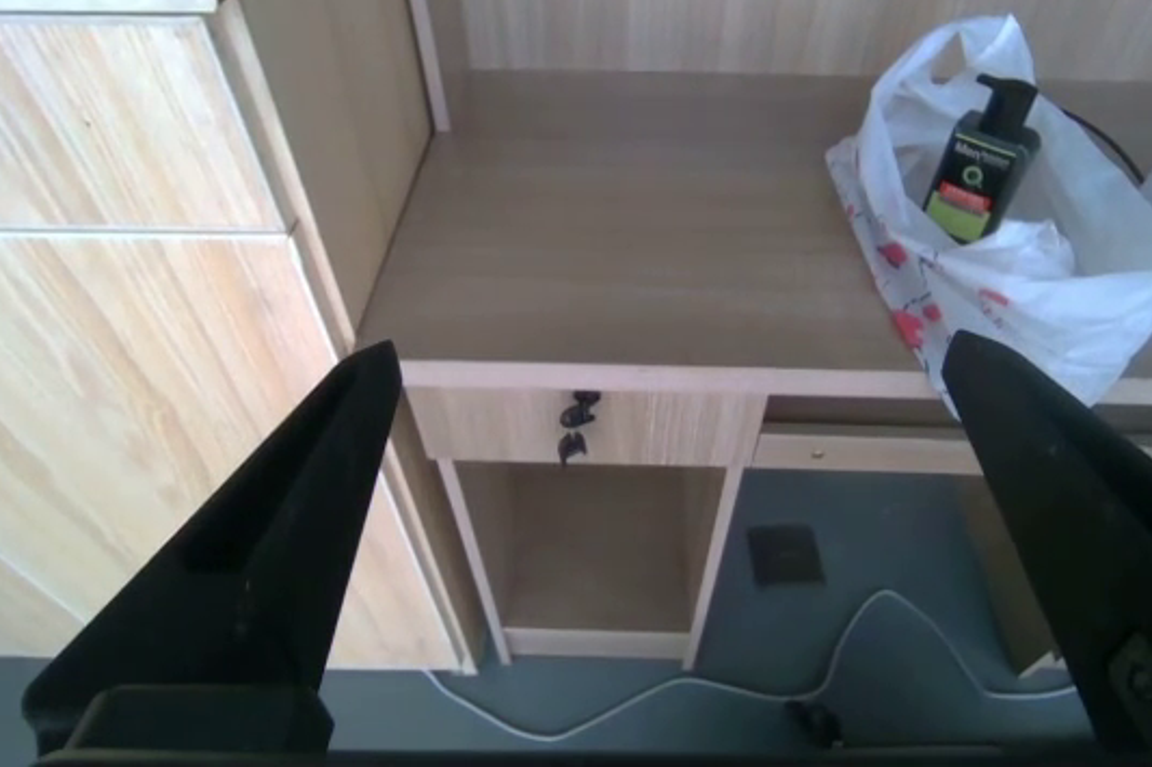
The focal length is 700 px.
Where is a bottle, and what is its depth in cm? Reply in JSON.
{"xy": [995, 143], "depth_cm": 51.7}
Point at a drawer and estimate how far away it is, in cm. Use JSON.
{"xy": [91, 100], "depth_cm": 35.1}
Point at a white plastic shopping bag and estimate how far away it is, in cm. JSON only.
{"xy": [1051, 288], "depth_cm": 40.8}
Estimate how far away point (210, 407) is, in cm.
52.5
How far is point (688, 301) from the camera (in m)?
0.530
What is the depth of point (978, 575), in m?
1.052
